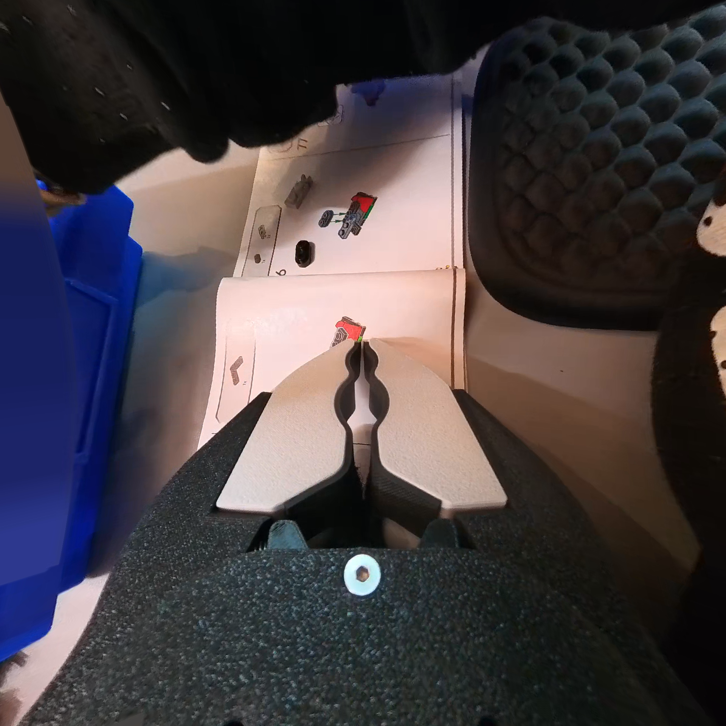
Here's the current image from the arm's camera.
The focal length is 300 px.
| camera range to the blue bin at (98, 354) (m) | 0.14 |
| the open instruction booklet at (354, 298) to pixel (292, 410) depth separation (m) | 0.07 |
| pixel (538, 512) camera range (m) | 0.06 |
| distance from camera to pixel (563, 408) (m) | 0.13 |
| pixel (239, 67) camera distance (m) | 0.11 |
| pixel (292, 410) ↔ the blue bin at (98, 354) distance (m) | 0.12 |
